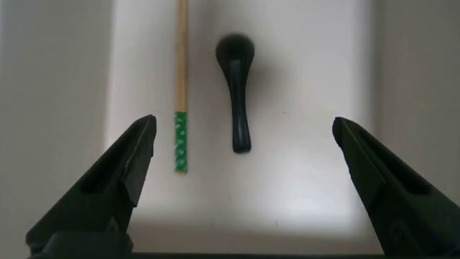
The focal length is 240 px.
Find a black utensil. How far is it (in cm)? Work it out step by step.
Pixel: (235, 46)
Edge pixels: (235, 34), (235, 151)
Apparent span = 151 − 34 = 117 px
Real span ≈ 14.4 cm
Distance from the camera = focal length × real span / apparent span = 240 × 14.4 / 117 = 29.5 cm
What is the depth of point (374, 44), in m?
0.276
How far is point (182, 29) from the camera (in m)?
0.303
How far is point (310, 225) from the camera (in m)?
0.278
